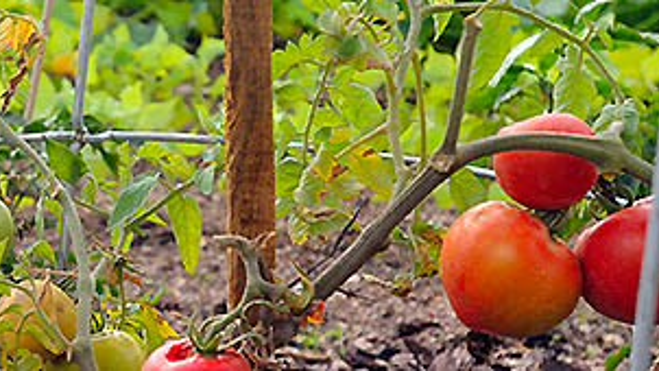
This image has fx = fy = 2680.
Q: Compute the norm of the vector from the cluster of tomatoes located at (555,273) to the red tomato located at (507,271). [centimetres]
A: about 2.6 centimetres
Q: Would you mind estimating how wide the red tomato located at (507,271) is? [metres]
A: about 0.074 metres
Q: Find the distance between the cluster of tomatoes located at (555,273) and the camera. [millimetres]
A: about 1328 millimetres
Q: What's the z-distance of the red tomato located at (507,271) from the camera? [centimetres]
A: about 132.1 centimetres
